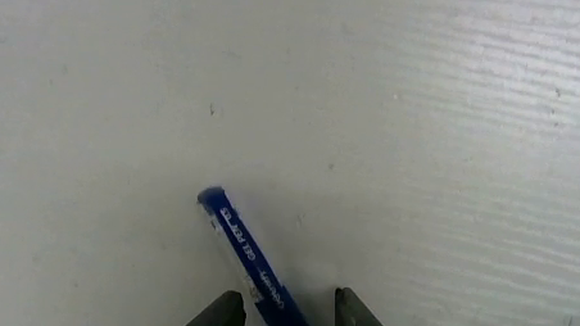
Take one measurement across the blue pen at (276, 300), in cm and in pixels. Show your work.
Real size ≈ 1.0 cm
Edges: (260, 311), (289, 293)
Size in pixels = sqrt((289 - 260)^2 + (311 - 293)^2) = 34 px
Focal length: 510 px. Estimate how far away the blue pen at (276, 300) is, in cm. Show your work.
Distance = focal length * real size / size in pixels = 510 * 1.0 / 34 = 15.0 cm
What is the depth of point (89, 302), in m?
0.164
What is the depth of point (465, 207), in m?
0.142
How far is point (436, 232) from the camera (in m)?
0.144
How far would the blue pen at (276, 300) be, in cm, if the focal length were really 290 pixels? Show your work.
Distance = focal length * real size / size in pixels = 290 * 1.0 / 34 = 8.5 cm
